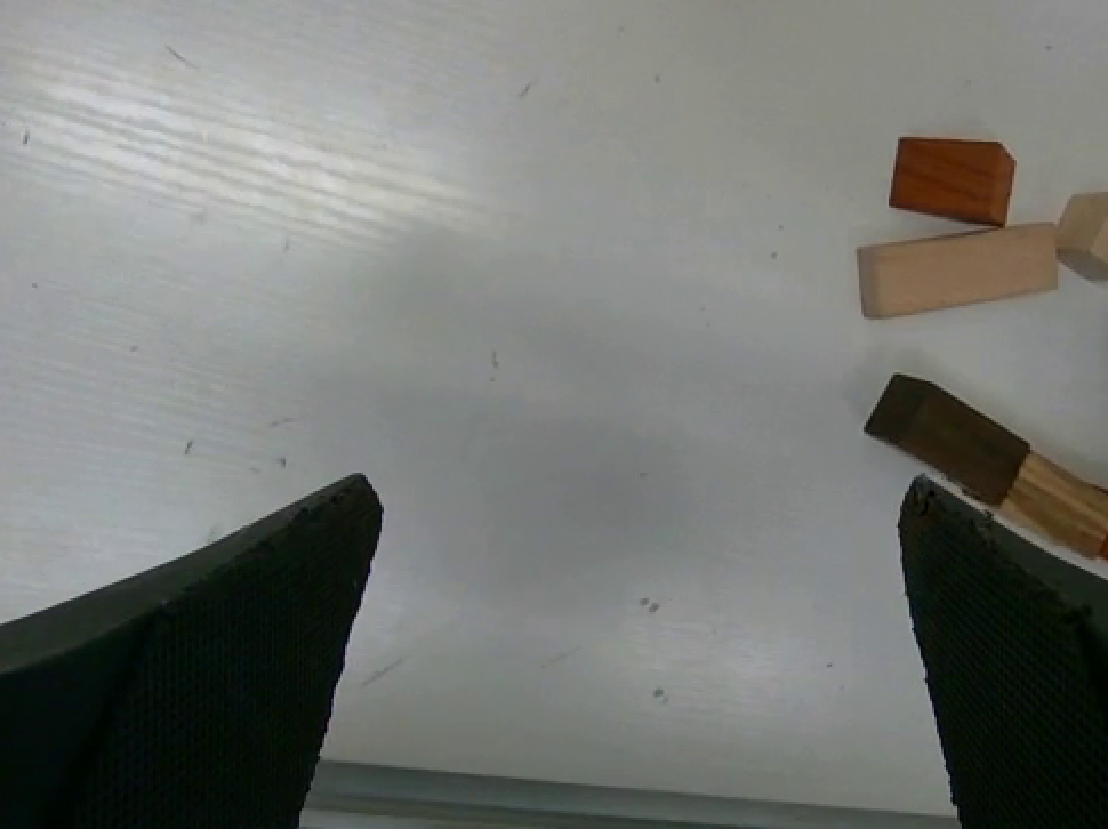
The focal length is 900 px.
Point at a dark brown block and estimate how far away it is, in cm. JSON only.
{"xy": [926, 421], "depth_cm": 36.7}
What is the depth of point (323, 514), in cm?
13.0
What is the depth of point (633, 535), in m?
0.371
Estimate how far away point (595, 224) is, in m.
0.347
